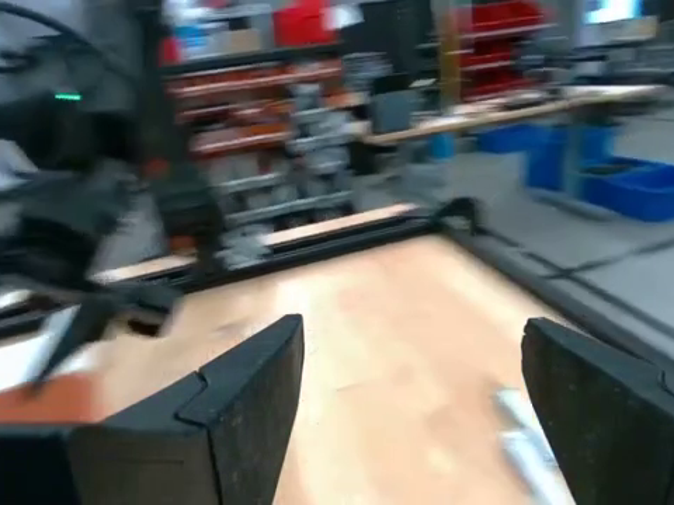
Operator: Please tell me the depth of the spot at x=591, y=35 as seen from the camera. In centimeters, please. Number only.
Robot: 425.8
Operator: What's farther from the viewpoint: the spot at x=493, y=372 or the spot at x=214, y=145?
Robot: spot at x=214, y=145
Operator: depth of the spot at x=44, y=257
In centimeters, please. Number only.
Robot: 31.3
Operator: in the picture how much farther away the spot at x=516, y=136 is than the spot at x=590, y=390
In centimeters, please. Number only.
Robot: 404.6
